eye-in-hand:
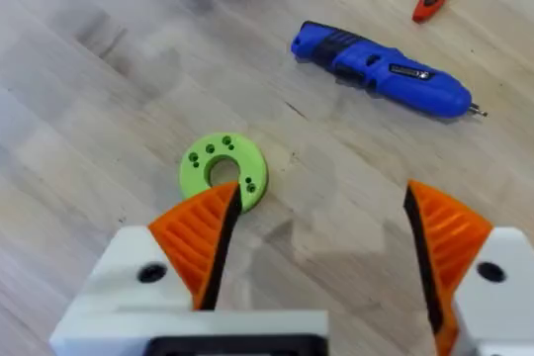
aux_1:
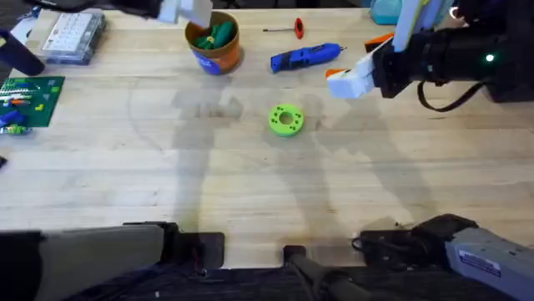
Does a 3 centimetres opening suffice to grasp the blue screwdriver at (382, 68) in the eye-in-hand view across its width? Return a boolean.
false
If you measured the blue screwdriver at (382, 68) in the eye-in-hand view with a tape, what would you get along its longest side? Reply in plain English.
I'd put the blue screwdriver at (382, 68) in the eye-in-hand view at 19.6 centimetres.
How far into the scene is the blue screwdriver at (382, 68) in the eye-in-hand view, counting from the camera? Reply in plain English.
Close to 37.0 centimetres.
